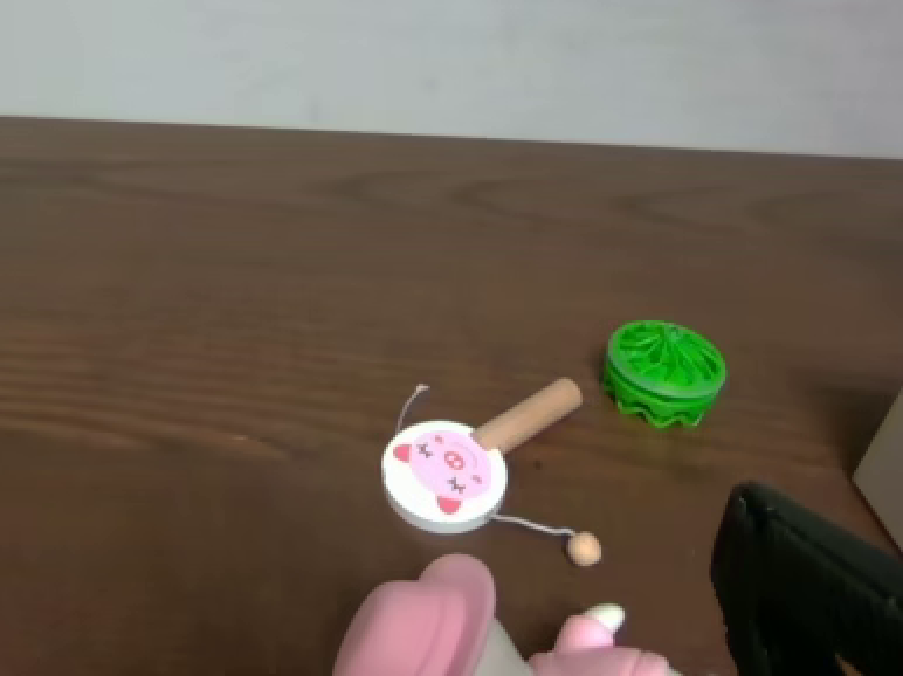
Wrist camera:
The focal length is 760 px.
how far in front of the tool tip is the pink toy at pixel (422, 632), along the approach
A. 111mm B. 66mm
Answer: B.
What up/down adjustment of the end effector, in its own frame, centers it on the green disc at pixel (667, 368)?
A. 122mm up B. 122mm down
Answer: B.
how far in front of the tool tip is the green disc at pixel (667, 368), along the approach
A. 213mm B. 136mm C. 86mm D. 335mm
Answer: A.
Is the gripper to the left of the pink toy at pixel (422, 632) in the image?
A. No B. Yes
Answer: B.
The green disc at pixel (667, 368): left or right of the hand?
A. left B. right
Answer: B.
